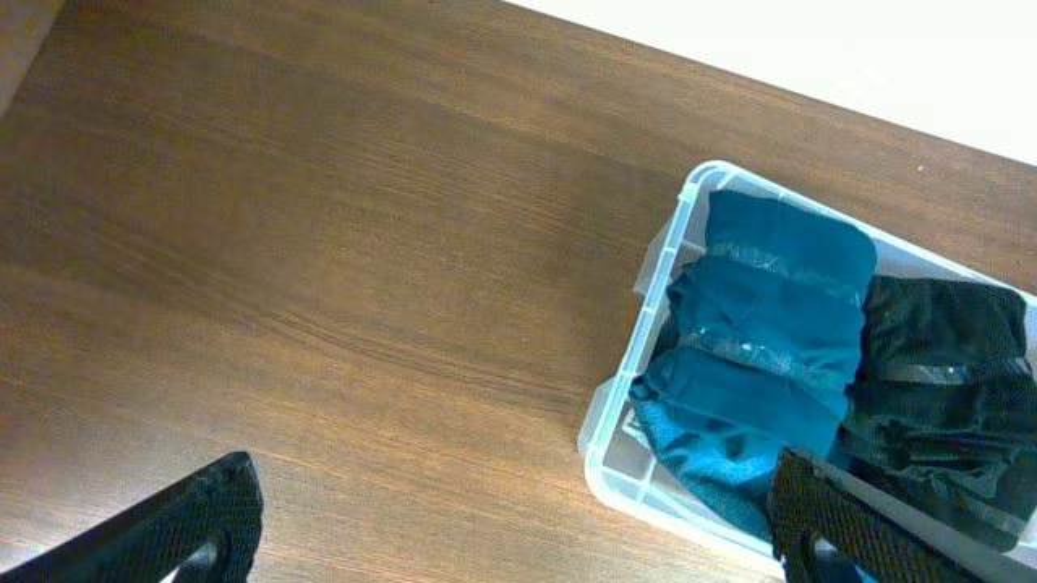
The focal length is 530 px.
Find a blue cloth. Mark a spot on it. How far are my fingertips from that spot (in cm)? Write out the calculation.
Where the fingertips would meet: at (516, 479), depth ≈ 9.5 cm
Blue cloth: at (736, 394), depth ≈ 37.8 cm
Forward = object depth − fingertip depth = 37.8 − 9.5 = 28.3 cm
Right of the fingertips ≈ 15.5 cm
Down from the fingertips ≈ 3.9 cm
Straight-line distance = √(forward² + right² + down²) = √(28.3² + 15.5² + 3.9²) = 32.5 cm
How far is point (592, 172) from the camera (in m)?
0.55
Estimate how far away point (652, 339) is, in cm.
40.9
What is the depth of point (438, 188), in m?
0.53
